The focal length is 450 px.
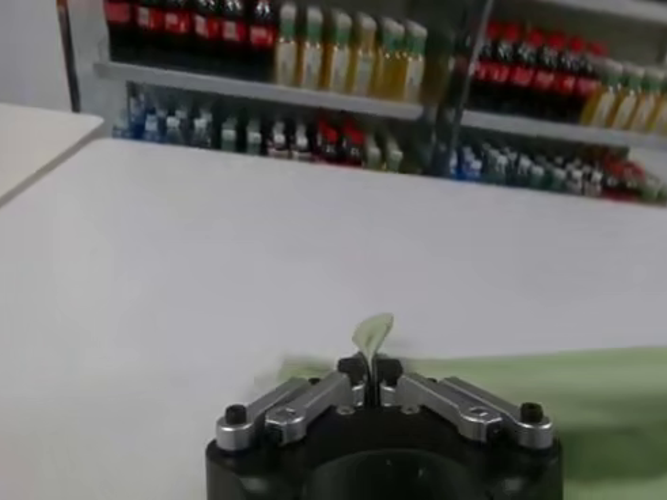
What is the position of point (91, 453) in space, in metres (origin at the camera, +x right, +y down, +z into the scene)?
(-0.107, 0.090, 0.197)

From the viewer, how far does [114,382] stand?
0.23 meters

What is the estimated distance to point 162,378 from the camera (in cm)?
23.7

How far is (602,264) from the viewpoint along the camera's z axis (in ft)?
1.41

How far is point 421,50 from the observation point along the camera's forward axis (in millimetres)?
1237

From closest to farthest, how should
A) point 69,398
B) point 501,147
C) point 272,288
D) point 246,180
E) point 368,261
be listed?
point 69,398 → point 272,288 → point 368,261 → point 246,180 → point 501,147

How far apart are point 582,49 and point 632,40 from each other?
484mm

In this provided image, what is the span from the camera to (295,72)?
4.029 ft

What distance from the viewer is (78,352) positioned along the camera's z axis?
24.3 cm

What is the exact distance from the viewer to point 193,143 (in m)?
1.27

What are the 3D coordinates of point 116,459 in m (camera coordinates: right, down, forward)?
(-0.096, 0.092, 0.196)

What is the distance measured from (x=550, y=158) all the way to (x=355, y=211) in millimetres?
1374

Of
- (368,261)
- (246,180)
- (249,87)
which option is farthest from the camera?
(249,87)

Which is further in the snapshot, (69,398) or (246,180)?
(246,180)

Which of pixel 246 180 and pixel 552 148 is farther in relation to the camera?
pixel 552 148

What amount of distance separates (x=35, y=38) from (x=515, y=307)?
204.1cm

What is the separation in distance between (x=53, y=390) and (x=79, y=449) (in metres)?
0.04

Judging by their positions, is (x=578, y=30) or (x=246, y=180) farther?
(x=578, y=30)

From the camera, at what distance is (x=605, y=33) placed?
61.47 inches

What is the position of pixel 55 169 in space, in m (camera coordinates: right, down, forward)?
(-0.274, -0.079, 0.442)

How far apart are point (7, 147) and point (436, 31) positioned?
1.10m

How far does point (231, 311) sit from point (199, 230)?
0.11 meters

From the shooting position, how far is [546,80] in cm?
130.4
